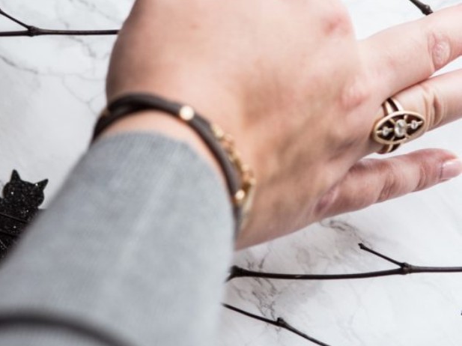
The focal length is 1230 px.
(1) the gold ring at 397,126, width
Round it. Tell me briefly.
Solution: The gold ring at 397,126 is approximately 2 centimeters in width.
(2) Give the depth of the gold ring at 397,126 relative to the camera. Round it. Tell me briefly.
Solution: The distance between the lens and the gold ring at 397,126 is 43 centimeters.
